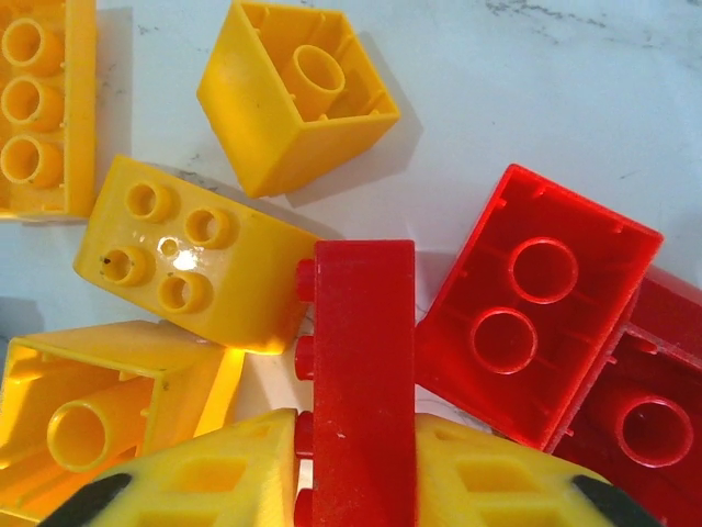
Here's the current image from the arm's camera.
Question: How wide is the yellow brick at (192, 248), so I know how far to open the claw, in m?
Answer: 0.030 m, roughly.

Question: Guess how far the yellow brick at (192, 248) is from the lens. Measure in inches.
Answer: The yellow brick at (192, 248) sits about 3.8 in away.

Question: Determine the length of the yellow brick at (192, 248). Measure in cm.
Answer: It's 5.6 cm long.

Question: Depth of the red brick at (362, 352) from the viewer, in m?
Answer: Close to 0.078 m.

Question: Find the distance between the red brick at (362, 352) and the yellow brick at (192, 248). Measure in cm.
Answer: The distance is about 4.7 cm.

